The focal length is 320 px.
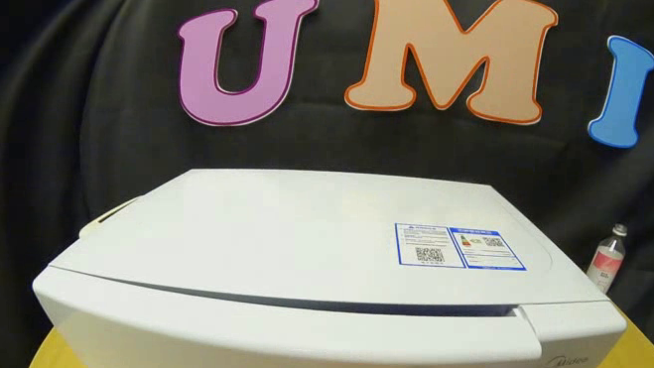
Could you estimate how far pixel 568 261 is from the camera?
0.171 metres

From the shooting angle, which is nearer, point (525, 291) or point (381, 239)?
point (525, 291)

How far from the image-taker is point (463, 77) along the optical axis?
0.494 m

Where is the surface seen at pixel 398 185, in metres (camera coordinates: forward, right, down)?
(0.323, 0.073, 0.002)

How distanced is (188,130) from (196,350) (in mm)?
602

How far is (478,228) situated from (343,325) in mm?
153

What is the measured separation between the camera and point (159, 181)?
66.9cm

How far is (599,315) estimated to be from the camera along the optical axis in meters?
0.112

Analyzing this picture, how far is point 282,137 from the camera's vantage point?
1.952ft

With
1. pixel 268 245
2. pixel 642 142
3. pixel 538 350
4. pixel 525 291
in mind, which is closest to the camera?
pixel 538 350

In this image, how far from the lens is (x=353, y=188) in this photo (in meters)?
0.307

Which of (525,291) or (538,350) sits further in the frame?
(525,291)

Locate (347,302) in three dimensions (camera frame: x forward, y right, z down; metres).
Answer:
(0.142, 0.008, 0.063)

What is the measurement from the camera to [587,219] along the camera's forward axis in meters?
0.503

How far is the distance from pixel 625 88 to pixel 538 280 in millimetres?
598

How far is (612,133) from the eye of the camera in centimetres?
44.3

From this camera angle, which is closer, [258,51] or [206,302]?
[206,302]

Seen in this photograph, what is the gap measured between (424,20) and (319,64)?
0.200 meters

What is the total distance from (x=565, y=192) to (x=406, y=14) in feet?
1.676

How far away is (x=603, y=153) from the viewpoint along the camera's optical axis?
46.7 centimetres

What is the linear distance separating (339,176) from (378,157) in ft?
0.778

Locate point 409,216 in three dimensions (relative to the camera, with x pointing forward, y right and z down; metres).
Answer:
(0.243, 0.065, 0.029)

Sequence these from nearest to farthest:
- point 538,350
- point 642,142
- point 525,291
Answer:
point 538,350
point 525,291
point 642,142
